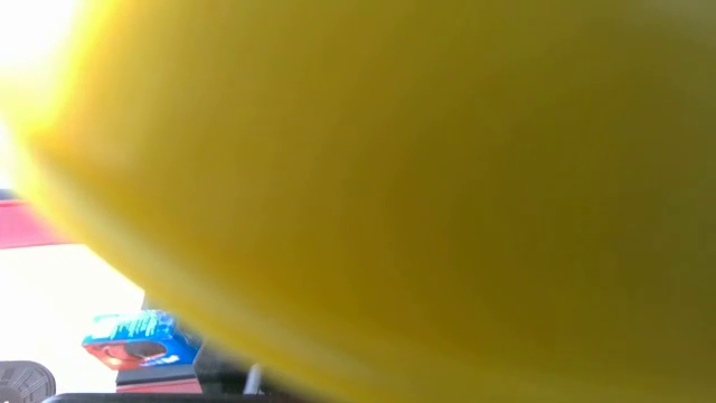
- Would you say the blue packet located at 132,341 lies more than 40 inches from where the camera is?
- No.
- Can you tell if the spot at 181,363 is more than 10 inches away from the camera?
- Yes.
- Depth estimate for the spot at 181,372, please.
- 20.6 inches.
- I want to know how far the spot at 139,334 is from the blue packet located at 132,341.
- 0.5 inches.
- What distance is the spot at 139,334 from the camera at?
- 19.3 inches.
